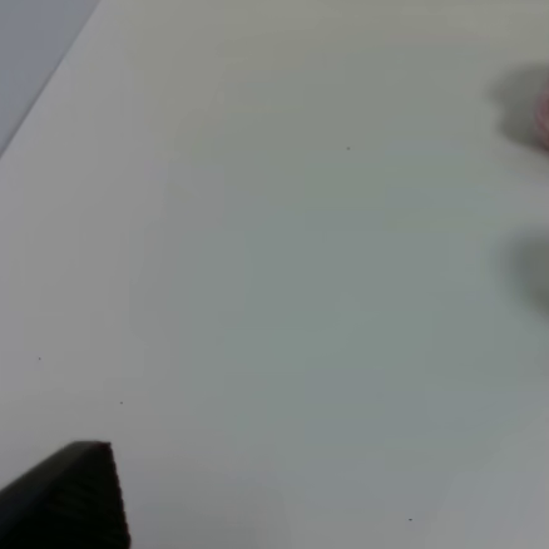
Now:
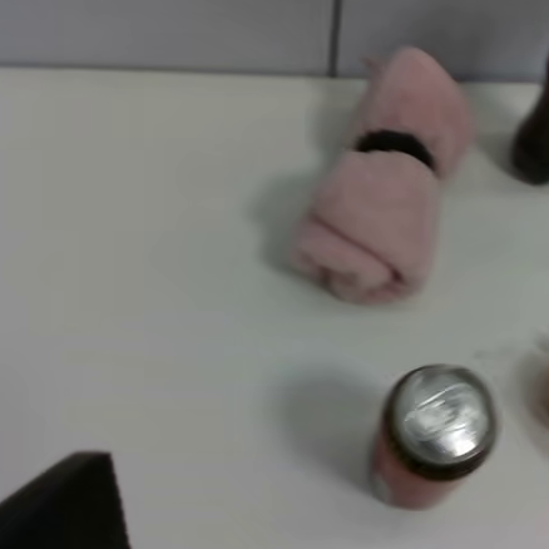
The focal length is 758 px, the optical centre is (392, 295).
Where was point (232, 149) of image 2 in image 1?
[477, 52]
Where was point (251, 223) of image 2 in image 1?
[492, 109]
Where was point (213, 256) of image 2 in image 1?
[453, 132]
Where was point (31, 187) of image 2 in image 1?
[292, 72]
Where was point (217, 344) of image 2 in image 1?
[453, 201]
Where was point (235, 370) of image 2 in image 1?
[469, 225]
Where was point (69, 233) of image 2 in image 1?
[321, 107]
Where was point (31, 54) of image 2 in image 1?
out of view
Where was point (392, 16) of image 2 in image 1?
out of view
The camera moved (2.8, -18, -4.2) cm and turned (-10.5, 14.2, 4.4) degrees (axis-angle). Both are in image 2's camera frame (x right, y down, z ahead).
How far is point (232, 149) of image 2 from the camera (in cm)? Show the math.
Match in image 1: (477, 52)
Lens distortion: small
Corrected for the turn = (477, 52) rotated by (10.5, -14.2, -4.4) degrees = (261, -114)
Disparity in y = -114 − 149 = -263 px
Pixels from centre = -114 − 295 = -409 px
Depth = (focal length × move down − pixels from centre × move ahead) ÷ disparity = (758 × (-18) − (-409) × (-4.2)) ÷ (-263) = (-13644 − 1717.8) ÷ (-263) = -15361.8 ÷ (-263) = 58.4 cm
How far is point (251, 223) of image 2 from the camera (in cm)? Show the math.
Match in image 1: (492, 109)
Lens distortion: small
Corrected for the turn = (492, 109) rotated by (10.5, -14.2, -4.4) degrees = (282, -48)
Disparity in y = -48 − 223 = -271 px
Pixels from centre = -48 − 295 = -343 px
Depth = (focal length × move down − pixels from centre × move ahead) ÷ disparity = (758 × (-18) − (-343) × (-4.2)) ÷ (-271) = (-13644 − 1440.6) ÷ (-271) = -15084.6 ÷ (-271) = 55.7 cm
